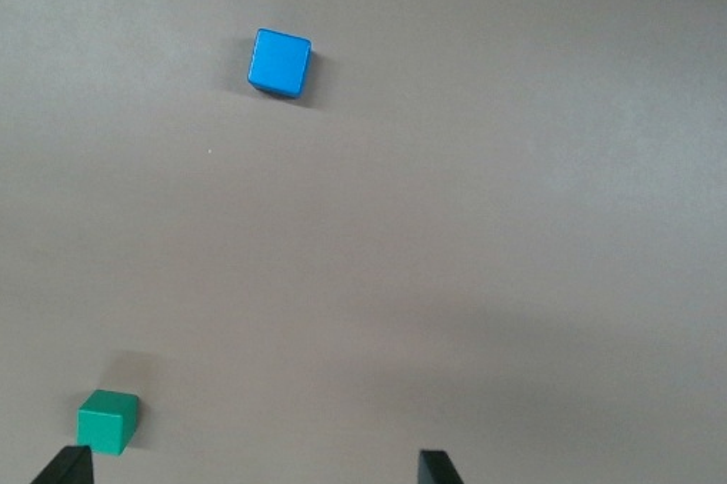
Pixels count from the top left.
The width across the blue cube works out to 52 mm.
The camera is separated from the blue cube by 508 mm.
